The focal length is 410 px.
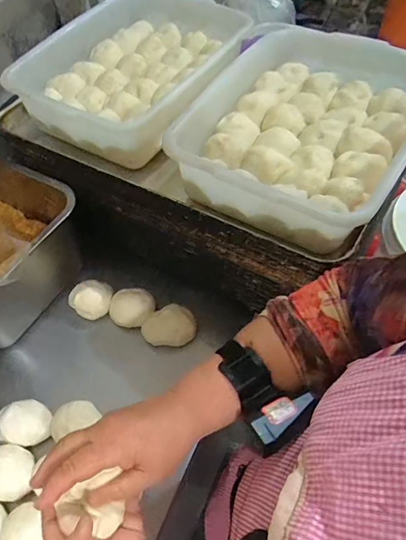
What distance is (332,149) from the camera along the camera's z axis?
56.9 centimetres

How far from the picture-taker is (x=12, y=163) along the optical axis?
26.29 inches

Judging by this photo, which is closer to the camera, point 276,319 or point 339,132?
point 276,319

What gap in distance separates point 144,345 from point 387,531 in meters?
0.459

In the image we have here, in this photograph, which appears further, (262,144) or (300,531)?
(262,144)

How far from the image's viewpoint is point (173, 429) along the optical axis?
1.103 ft

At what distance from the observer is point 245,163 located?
0.546 m

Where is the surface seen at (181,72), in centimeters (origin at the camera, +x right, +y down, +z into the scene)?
(-3.5, -31.0, 66.9)

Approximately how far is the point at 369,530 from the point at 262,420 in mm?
131

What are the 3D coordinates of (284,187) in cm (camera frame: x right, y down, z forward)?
(10.0, -10.0, 51.9)

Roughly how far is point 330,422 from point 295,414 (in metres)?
0.072

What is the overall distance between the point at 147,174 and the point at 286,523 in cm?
48.4

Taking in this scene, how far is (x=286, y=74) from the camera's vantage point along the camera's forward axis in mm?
668

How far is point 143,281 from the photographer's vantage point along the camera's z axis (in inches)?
28.05

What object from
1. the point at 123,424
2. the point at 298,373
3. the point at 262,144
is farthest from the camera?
the point at 262,144

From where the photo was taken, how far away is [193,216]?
54.4 centimetres

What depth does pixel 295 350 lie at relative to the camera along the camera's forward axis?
36.4 cm

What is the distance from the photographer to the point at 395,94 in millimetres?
613

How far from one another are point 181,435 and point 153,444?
25 millimetres

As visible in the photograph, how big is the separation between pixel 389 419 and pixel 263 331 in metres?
0.157

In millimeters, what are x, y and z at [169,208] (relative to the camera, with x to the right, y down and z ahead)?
(-46, -82, 558)

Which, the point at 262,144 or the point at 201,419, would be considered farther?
the point at 262,144

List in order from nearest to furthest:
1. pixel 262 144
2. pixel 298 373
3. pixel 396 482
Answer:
pixel 396 482 → pixel 298 373 → pixel 262 144
